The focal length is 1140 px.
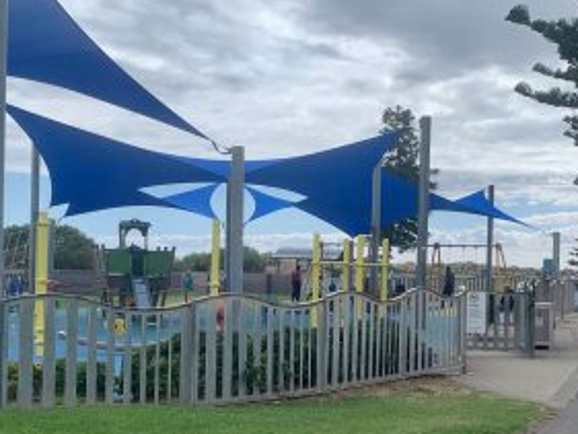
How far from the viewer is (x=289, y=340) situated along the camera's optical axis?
43.0 ft

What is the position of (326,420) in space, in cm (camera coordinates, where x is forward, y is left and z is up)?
(1098, -36, -198)

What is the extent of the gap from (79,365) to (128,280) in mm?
16135

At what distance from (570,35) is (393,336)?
12640mm

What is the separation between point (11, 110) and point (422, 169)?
298 inches

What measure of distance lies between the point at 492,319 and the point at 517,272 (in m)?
13.4

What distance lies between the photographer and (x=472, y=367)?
1842 centimetres

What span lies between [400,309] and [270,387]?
11.4 ft

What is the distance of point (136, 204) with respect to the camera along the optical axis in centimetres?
2706

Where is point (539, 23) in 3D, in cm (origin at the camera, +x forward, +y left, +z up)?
(2618, -562, 432)

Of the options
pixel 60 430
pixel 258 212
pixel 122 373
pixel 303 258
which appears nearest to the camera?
pixel 60 430

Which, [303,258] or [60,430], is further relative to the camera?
[303,258]

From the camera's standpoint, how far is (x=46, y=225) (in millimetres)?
15960

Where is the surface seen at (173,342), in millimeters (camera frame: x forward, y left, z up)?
(11986, 1226, -1335)

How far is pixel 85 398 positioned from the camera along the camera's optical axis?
11.4 metres

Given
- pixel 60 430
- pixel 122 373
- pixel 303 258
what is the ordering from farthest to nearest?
pixel 303 258 → pixel 122 373 → pixel 60 430

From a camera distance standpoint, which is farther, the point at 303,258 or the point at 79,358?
the point at 303,258

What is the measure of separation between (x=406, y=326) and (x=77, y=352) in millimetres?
5773

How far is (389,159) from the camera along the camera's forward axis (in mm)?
47835

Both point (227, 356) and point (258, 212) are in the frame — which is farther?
point (258, 212)

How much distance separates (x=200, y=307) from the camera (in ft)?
39.7

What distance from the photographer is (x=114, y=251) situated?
91.1 ft

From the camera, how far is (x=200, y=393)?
39.6 feet
